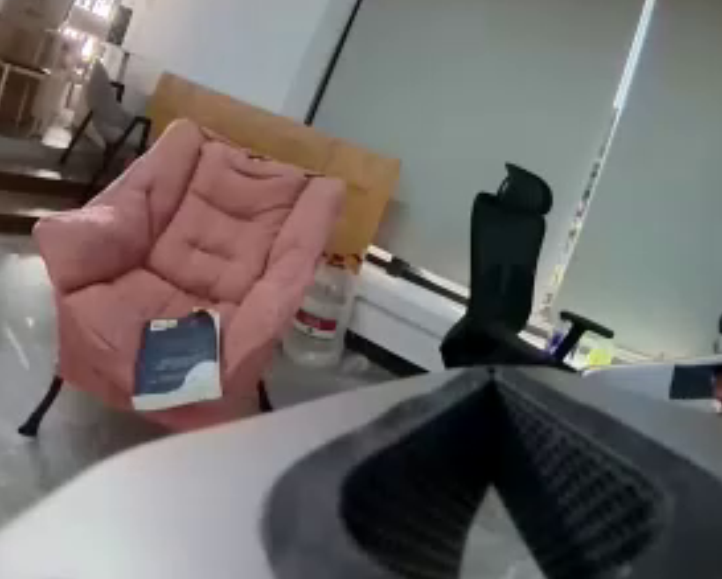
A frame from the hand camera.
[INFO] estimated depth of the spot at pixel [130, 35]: 117 inches
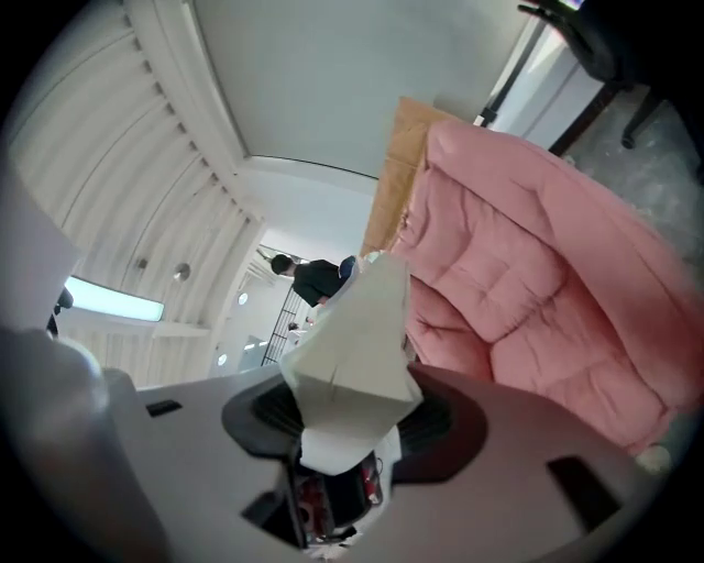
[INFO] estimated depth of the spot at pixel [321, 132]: 44 inches
